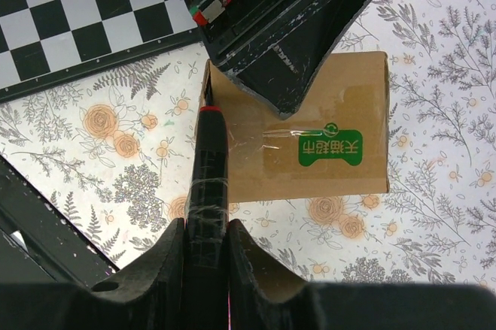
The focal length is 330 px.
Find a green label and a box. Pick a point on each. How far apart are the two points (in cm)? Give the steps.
Green label: pixel (330, 143), depth ≈ 21.1 cm
Box: pixel (310, 155), depth ≈ 21.2 cm
Offset in the image plane ≈ 1.5 cm
Depth offset = 21.2 - 21.1 = 0.1 cm
Straight-line distance = √(offset in the image plane² + depth offset²) = √(1.5² + 0.1²) = 1.5 cm
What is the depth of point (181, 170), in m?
0.392
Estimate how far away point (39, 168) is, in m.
0.389
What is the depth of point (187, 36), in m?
0.358
